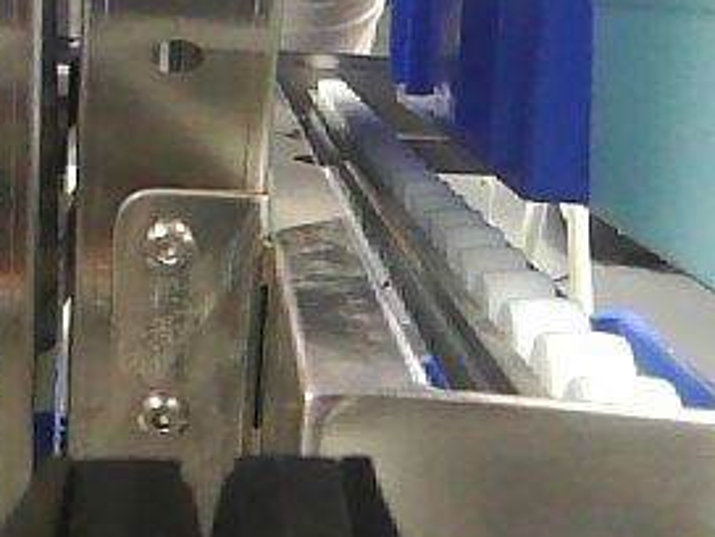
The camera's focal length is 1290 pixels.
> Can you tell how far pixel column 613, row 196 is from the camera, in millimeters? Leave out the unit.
492
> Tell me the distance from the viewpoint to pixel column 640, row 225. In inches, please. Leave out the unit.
18
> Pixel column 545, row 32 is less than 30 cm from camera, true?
no
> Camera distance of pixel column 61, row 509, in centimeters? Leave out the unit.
10
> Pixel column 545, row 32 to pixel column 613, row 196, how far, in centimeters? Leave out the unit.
8
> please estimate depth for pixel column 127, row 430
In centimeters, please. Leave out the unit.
34
